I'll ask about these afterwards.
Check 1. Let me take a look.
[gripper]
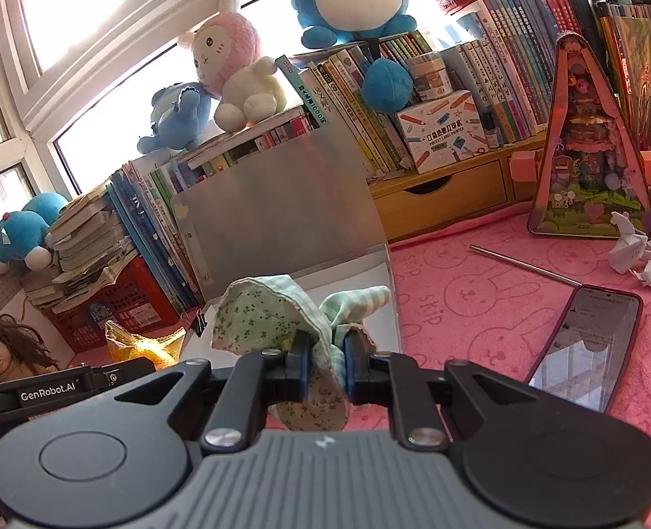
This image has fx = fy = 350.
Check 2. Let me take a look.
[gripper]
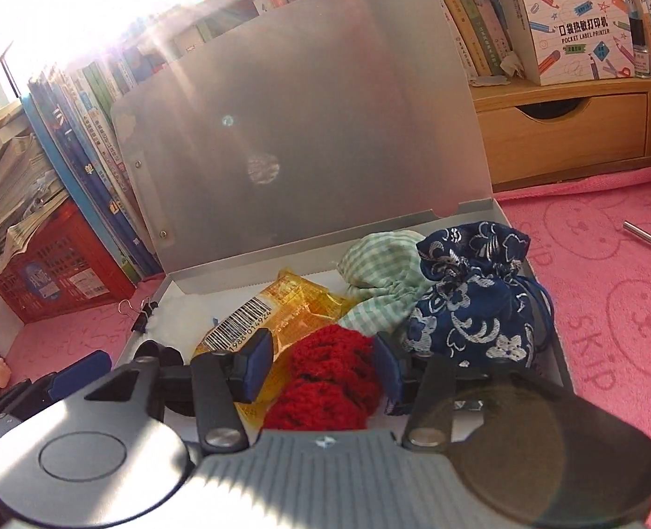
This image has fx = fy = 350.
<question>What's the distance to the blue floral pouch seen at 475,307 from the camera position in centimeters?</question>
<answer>14 cm</answer>
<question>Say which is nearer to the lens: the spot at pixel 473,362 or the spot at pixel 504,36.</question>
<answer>the spot at pixel 473,362</answer>
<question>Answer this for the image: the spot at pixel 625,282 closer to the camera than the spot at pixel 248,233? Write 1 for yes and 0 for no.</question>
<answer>1</answer>
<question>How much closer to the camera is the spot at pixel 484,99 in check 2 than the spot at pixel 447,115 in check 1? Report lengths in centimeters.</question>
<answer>20 cm</answer>
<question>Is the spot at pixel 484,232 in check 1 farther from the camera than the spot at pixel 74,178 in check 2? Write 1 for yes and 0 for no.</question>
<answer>1</answer>
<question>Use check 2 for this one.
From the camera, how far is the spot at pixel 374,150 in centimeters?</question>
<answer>26 cm</answer>
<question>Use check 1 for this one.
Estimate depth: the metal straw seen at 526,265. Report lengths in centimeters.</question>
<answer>35 cm</answer>
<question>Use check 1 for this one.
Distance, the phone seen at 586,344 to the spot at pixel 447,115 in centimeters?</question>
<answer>36 cm</answer>
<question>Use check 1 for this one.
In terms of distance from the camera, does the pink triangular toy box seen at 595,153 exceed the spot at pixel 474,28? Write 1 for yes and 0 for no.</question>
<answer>0</answer>
